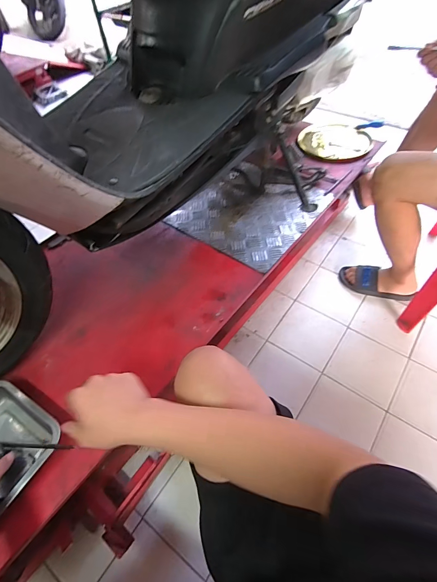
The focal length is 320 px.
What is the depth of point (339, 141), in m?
1.139
